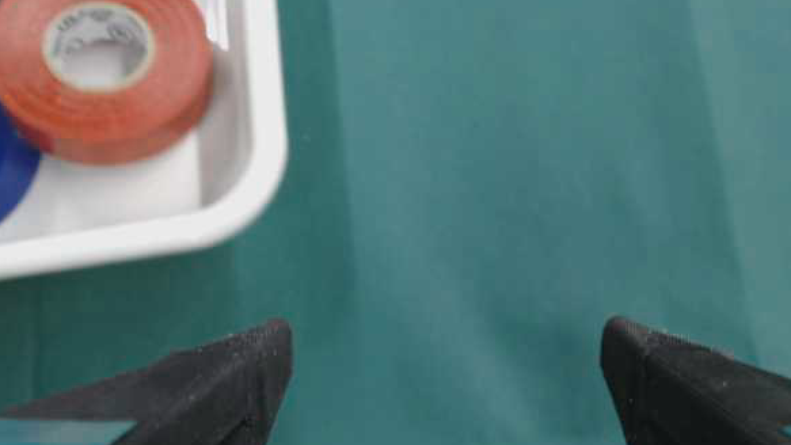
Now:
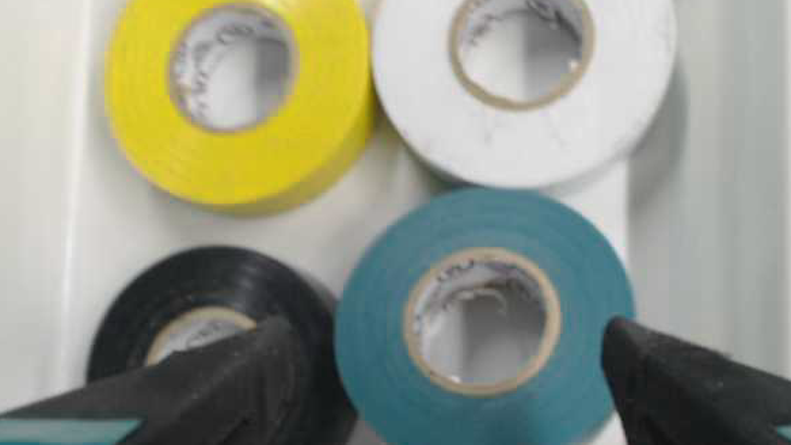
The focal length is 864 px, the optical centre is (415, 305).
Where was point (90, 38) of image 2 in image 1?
out of view
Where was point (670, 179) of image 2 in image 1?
out of view
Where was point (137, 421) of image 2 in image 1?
on the gripper
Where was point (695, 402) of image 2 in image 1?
on the gripper
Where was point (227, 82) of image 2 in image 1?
out of view
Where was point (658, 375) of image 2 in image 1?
on the gripper
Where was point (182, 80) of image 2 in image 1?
out of view
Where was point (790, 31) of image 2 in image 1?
out of view
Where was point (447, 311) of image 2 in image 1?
out of view
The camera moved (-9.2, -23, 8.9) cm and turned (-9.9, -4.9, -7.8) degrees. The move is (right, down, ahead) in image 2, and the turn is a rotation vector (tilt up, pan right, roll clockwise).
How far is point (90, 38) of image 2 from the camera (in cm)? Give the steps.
Match in image 1: out of view, so can't triangulate
Estimated depth: about 25.4 cm
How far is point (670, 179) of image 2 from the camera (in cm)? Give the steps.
Match in image 1: out of view, so can't triangulate
Estimated depth: about 22.4 cm
